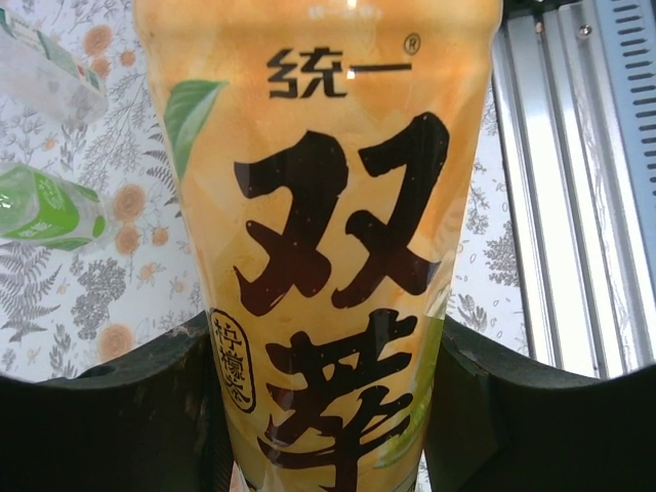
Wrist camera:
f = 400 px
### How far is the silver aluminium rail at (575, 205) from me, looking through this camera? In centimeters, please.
32.3 cm

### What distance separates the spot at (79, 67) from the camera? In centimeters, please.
42.1 cm

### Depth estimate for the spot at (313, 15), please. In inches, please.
1.8 in

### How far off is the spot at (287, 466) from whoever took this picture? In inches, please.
3.2 in

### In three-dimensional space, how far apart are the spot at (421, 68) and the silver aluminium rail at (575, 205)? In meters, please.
0.334 m

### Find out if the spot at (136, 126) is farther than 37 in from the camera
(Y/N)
N

